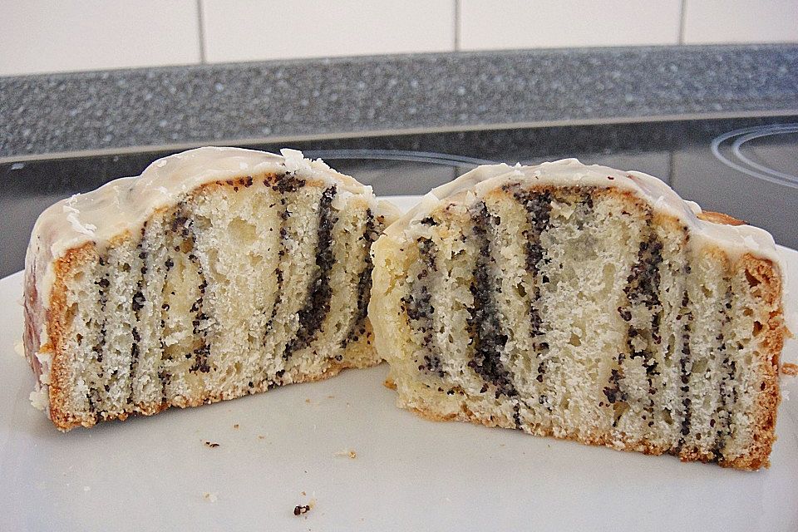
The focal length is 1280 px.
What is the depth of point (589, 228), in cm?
30.2
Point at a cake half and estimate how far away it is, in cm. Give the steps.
Location: (585, 312)
Edges: (376, 266), (778, 356)
Apparent size = √((778 − 376)² + (356 − 266)²) = 412 px
Physical size ≈ 10.0 cm
Distance from the camera = focal length × physical size ÷ apparent size = 1280 × 10.0 ÷ 412 = 31.1 cm
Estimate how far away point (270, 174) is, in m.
0.32
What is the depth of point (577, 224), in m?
0.30
